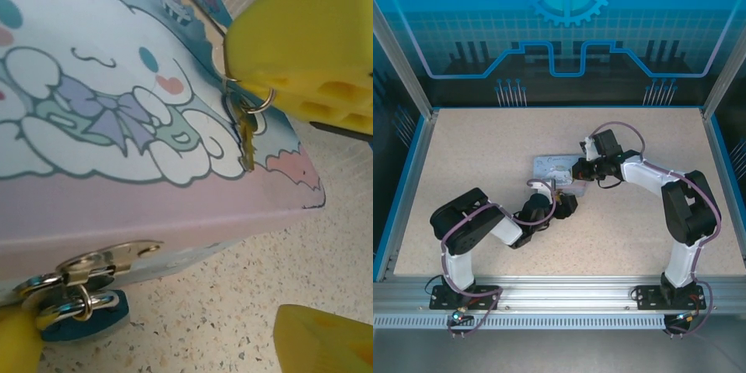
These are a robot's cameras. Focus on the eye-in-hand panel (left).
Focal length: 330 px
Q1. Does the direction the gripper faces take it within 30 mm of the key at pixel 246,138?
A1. No.

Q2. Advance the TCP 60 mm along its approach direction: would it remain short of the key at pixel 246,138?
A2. No.

